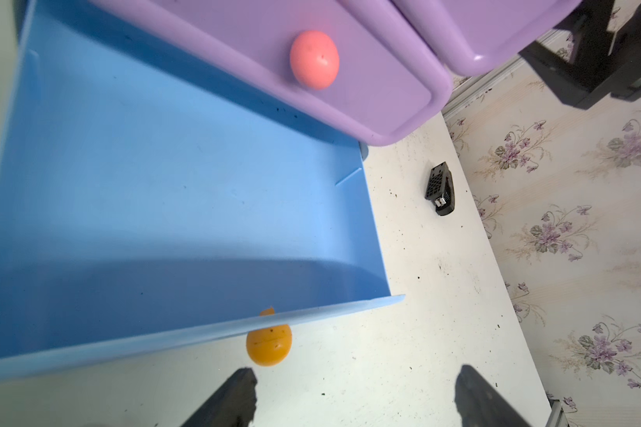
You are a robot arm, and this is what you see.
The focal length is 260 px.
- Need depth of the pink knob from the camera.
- About 12.0 centimetres.
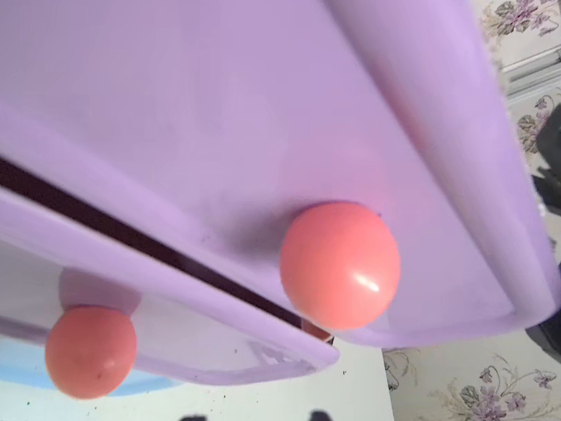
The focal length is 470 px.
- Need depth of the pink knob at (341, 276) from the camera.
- About 8.1 centimetres.
